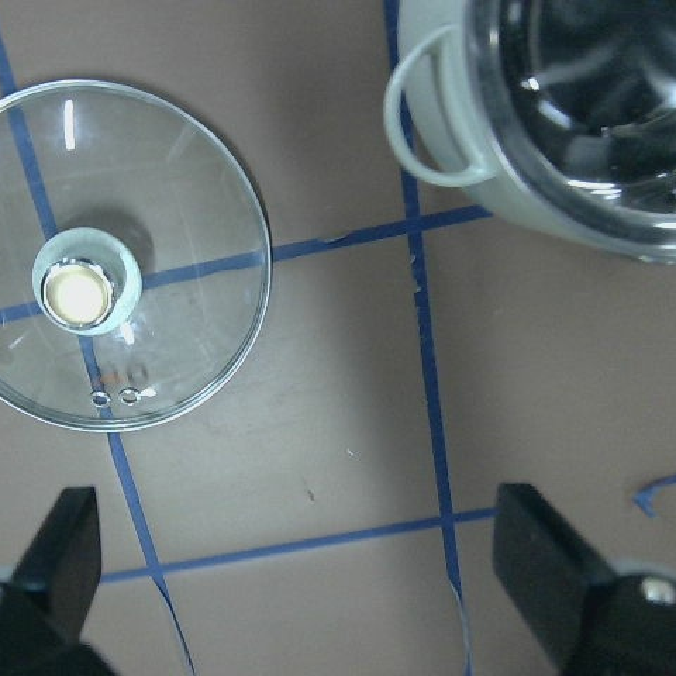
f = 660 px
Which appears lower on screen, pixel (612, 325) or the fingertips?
The fingertips are lower in the shot.
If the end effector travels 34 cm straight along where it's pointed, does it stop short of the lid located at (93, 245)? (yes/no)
No.
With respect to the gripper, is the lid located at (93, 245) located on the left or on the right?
Left, I think.
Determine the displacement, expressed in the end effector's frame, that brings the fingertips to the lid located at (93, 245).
You'd move 11.1 cm left, 4.2 cm up and 25.0 cm forward.
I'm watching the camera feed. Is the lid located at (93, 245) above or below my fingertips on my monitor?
In the image, the lid located at (93, 245) is above the fingertips.
